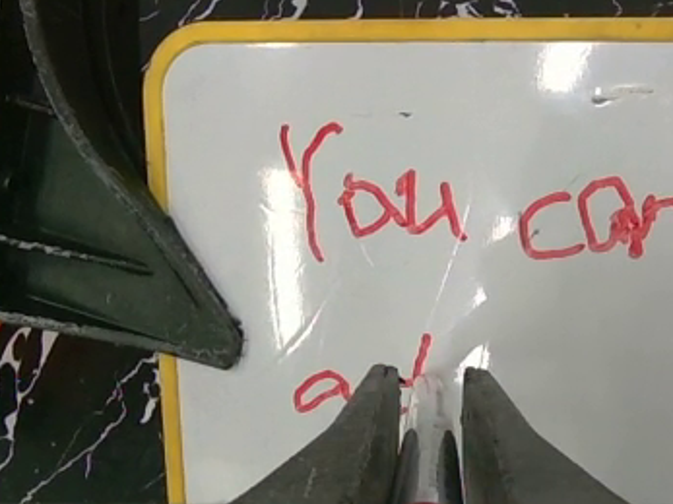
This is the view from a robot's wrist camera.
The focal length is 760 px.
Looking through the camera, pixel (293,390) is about 22.4 centimeters away.
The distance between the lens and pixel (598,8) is 38.2 centimeters.
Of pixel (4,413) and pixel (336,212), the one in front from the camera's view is pixel (336,212).
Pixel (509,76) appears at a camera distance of 19.0 centimeters.
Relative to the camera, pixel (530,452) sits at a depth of 9.4 centimeters.
